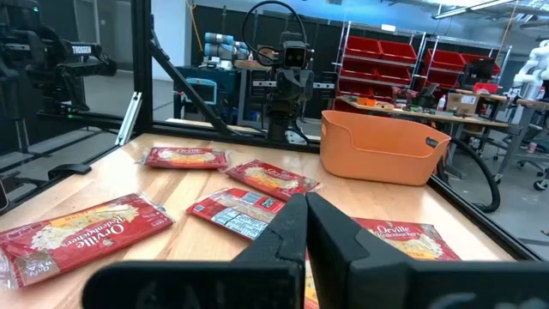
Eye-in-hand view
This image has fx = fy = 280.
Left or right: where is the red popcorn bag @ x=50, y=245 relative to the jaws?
Going by the photo, left.
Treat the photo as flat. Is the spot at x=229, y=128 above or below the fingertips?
The spot at x=229, y=128 appears above the fingertips in the photo.
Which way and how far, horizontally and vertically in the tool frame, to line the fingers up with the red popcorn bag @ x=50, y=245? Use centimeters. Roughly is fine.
You'd move 25 cm left and 14 cm down.
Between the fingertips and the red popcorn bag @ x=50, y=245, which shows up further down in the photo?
In the photo, the red popcorn bag @ x=50, y=245 appears further down.
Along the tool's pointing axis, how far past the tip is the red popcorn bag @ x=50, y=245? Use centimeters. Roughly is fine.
Roughly 15 cm ahead of the tips.
